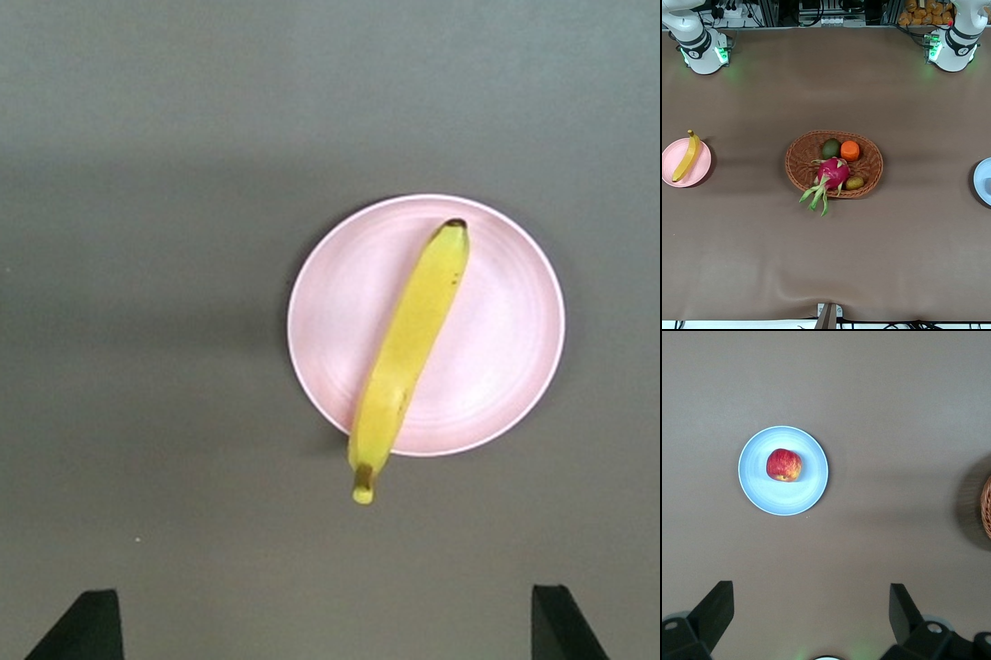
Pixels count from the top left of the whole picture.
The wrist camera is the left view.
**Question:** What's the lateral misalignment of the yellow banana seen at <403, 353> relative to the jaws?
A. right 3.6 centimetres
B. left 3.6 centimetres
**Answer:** A

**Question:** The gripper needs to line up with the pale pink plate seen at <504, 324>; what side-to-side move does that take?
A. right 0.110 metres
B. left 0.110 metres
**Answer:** A

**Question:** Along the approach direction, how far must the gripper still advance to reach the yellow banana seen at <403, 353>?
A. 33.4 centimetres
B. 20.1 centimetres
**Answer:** A

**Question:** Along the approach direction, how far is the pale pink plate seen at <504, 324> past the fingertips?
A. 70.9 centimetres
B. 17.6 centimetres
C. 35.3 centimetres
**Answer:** C

